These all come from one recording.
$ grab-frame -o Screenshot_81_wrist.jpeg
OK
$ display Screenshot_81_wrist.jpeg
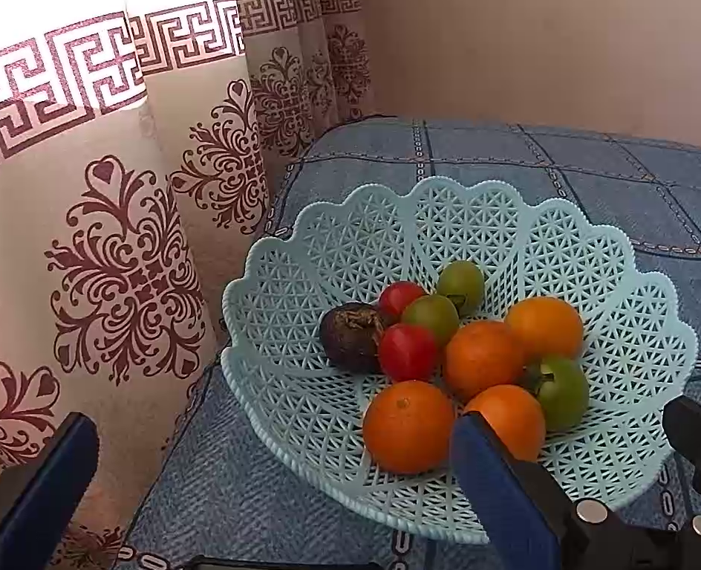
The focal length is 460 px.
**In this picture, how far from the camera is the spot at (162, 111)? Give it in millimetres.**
316mm.

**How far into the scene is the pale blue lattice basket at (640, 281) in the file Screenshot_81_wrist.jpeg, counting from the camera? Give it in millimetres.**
202mm.

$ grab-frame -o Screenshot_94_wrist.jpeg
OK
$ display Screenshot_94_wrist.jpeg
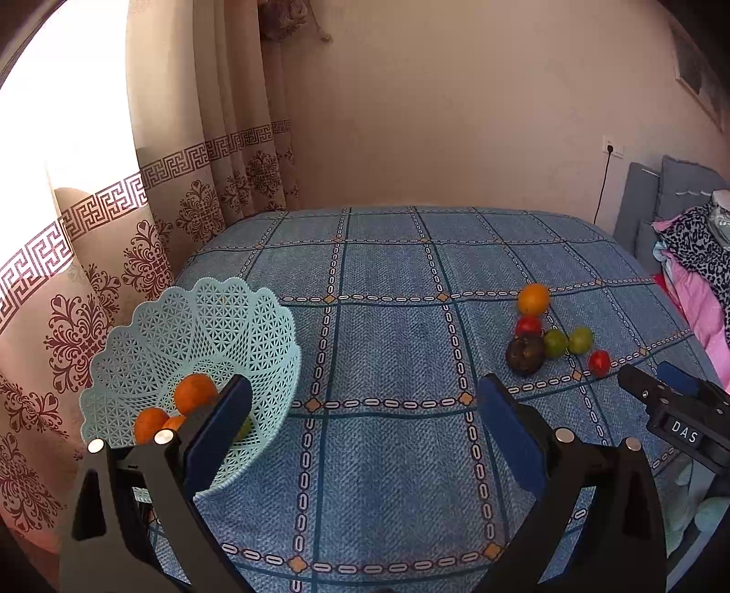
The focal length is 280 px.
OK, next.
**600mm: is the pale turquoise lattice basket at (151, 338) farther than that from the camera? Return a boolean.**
False

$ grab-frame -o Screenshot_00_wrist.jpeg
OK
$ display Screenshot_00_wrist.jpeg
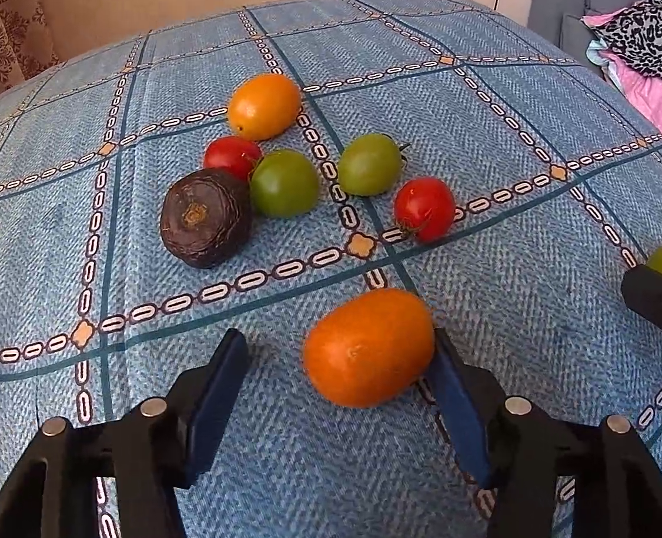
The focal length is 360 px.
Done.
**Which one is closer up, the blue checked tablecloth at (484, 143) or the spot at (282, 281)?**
The spot at (282, 281).

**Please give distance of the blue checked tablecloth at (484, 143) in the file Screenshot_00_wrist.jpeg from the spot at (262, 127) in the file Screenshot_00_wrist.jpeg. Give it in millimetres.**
126mm.

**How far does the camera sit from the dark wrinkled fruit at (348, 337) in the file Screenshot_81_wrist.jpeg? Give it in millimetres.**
211mm.

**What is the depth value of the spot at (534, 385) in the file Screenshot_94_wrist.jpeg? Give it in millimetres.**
210mm.

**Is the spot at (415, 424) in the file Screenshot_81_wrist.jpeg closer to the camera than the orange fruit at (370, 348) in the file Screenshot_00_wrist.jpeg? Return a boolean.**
False

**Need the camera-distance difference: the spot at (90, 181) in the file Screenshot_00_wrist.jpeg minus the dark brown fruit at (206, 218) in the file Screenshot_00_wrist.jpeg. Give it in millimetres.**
40mm.

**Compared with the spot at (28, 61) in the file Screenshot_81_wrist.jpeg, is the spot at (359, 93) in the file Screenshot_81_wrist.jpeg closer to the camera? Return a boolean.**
False

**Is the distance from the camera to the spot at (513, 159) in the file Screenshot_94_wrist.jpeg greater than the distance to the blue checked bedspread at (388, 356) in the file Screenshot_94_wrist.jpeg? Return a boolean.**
True

